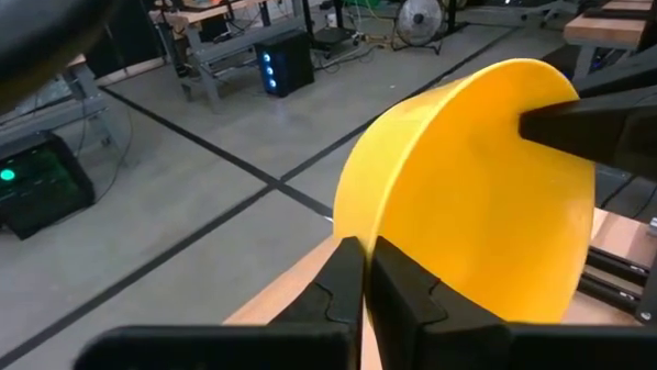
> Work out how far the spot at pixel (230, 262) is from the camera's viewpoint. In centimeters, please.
Maybe 180.8 centimeters.
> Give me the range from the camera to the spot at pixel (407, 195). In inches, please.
The spot at pixel (407, 195) sits about 5.6 inches away.
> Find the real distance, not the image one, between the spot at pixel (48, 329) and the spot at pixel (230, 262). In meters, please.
Around 0.864 meters.
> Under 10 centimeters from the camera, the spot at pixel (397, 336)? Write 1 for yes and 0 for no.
1
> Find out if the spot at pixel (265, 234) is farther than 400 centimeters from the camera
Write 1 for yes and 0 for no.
0
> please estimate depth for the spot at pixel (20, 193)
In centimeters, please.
Depth: 216.5 centimeters.
